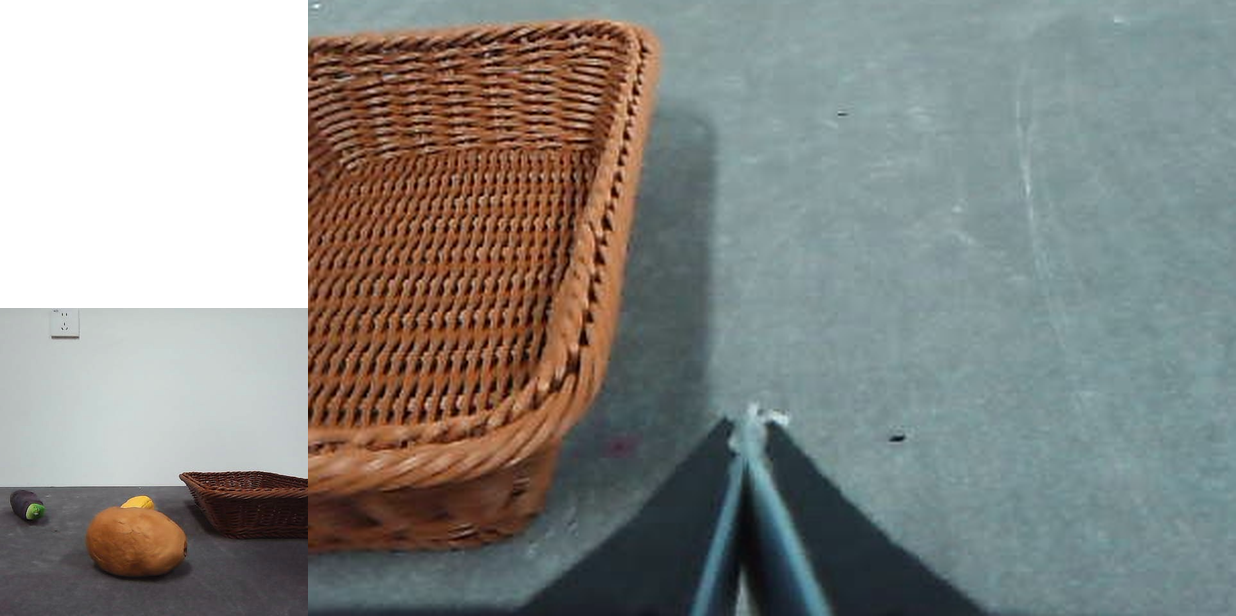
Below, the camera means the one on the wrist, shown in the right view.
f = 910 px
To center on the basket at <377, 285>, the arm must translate left.
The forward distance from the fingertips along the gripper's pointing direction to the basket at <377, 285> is 0.214 m.
